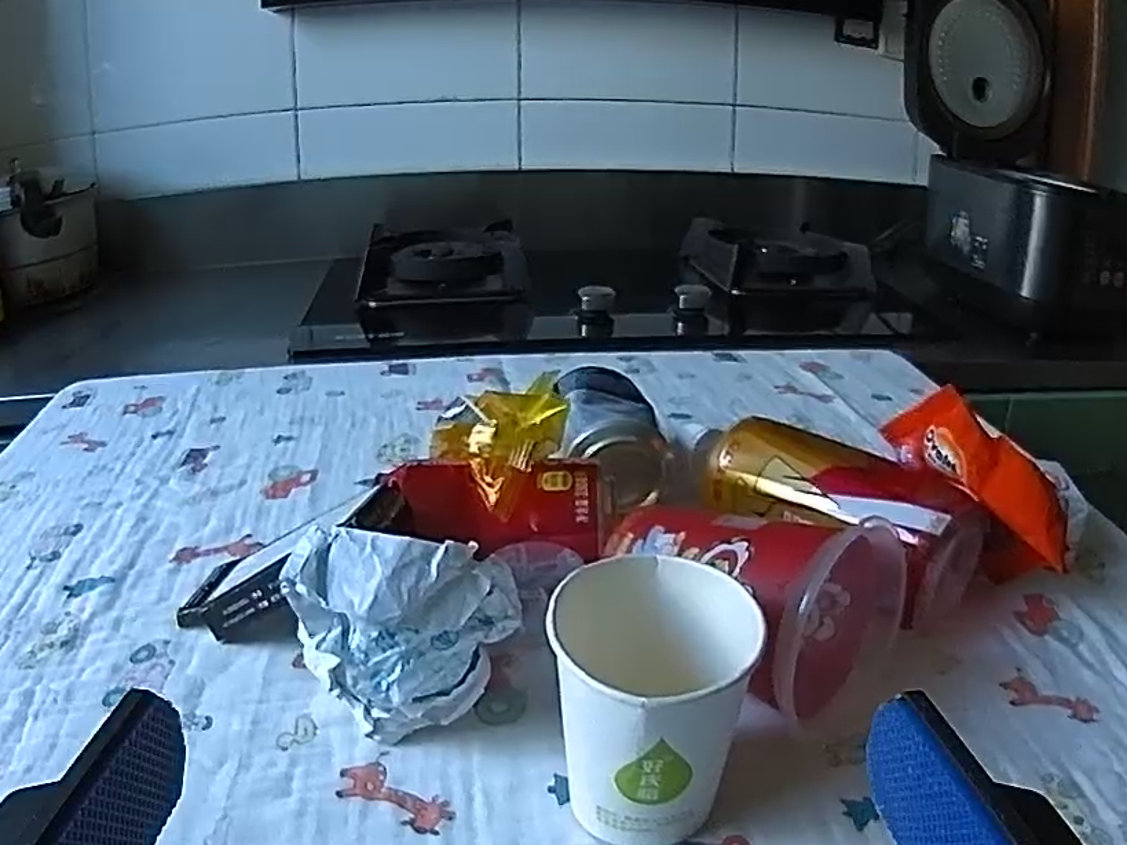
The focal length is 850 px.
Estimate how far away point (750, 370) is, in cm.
70.9
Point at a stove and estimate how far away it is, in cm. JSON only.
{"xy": [423, 288], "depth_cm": 96.3}
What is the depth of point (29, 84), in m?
1.045
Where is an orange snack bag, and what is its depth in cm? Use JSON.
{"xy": [943, 436], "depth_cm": 36.2}
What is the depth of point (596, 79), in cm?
114.3
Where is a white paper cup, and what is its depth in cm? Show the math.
Pixel: (659, 642)
Endpoints: (590, 834), (677, 558)
Size in pixels = sqrt((677 - 590)^2 + (834 - 558)^2) = 289 px
True size ≈ 10.0 cm
Distance = focal length * true size / size in pixels = 850 * 10.0 / 289 = 29.4 cm
